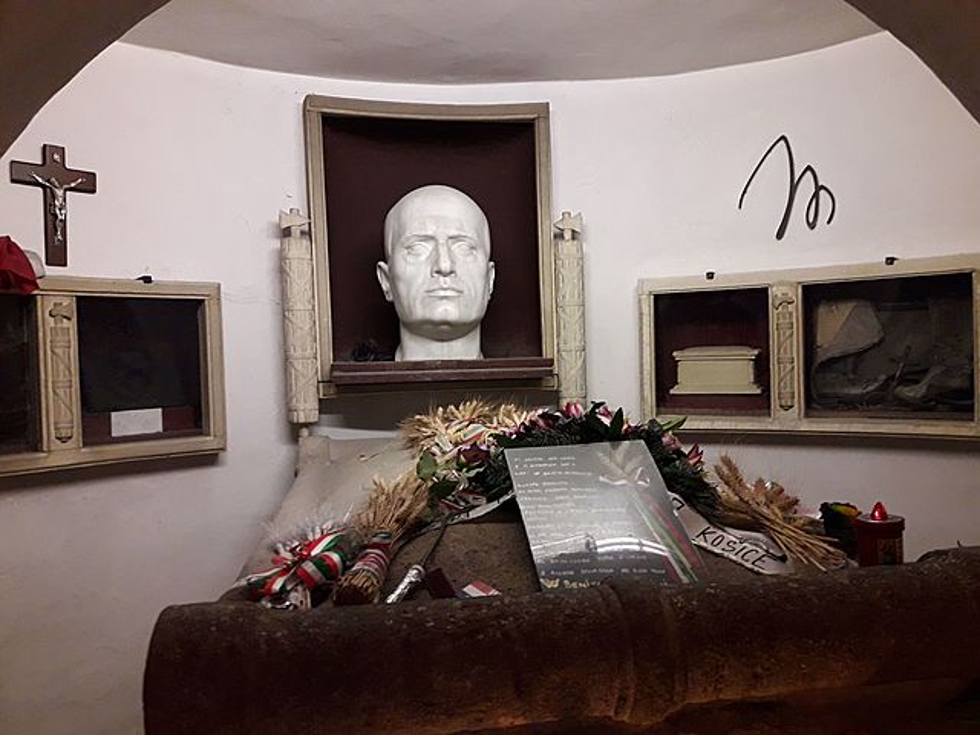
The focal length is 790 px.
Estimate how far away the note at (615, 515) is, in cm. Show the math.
Endpoints: (506, 450), (700, 578)
Physical size ≈ 30.6 cm
Apparent size = √((700 - 506)² + (578 - 450)²) = 232 px
Depth = focal length · physical size / apparent size = 790 · 30.6 / 232 = 104.2 cm
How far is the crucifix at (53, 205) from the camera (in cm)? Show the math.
Endpoints: (53, 144), (53, 267)
Physical size ≈ 30.1 cm
Apparent size = 267 - 144 = 123 px
Depth = focal length · physical size / apparent size = 790 · 30.1 / 123 = 193.3 cm
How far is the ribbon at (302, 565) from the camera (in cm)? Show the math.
Endpoints: (240, 584), (351, 537)
Physical size ≈ 16.5 cm
Apparent size = √((351 - 240)² + (584 - 537)²) = 121 px
Depth = focal length · physical size / apparent size = 790 · 16.5 / 121 = 107.7 cm
